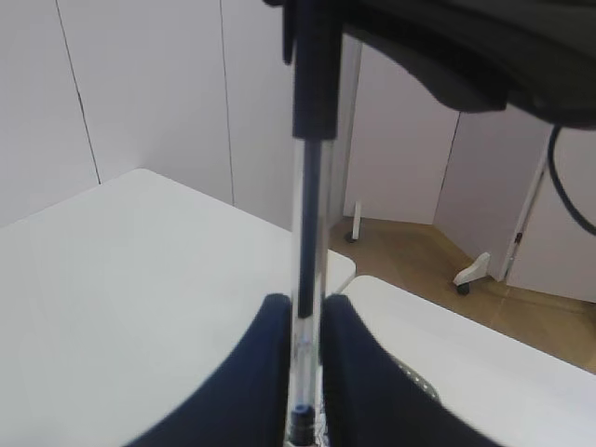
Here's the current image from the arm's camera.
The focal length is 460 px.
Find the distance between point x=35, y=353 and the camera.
roughly 650 millimeters
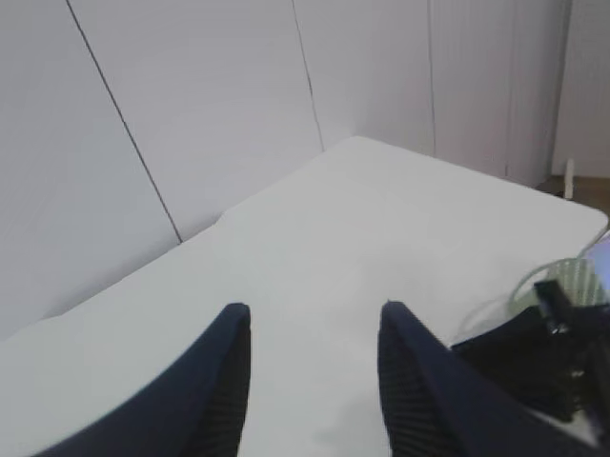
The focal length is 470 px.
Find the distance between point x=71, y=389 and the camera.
roughly 719 millimeters
